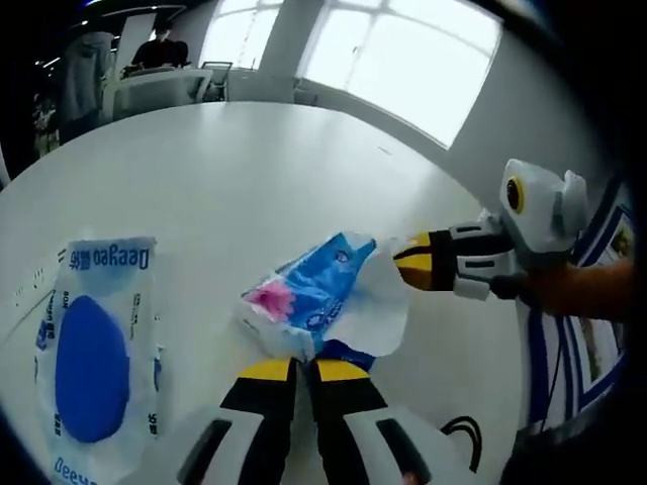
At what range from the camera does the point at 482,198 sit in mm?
1372

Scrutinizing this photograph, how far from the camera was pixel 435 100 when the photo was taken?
4.130ft

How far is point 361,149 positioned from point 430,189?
0.670ft

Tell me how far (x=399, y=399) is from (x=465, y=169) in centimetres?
194.9

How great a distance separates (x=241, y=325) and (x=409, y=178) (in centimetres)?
49.5

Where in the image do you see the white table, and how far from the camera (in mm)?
(233, 172), 275 mm

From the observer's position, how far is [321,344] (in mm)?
109

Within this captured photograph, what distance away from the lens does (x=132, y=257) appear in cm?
12.6

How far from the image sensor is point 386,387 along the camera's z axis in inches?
5.77

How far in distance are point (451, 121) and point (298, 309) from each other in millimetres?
2029

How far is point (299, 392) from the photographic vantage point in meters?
0.126

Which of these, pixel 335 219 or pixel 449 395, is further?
pixel 335 219

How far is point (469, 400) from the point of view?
14.7cm

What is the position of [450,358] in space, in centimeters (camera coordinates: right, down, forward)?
(14.8, 10.9, 17.8)

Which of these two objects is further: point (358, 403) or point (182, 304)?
point (182, 304)

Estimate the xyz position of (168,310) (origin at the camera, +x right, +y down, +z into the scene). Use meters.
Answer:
(-0.114, 0.042, 0.138)

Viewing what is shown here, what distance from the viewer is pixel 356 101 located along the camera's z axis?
167.9 cm

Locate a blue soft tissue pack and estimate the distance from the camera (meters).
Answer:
(303, 292), 0.128 meters

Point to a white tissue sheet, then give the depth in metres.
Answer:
(383, 316), 0.121 metres
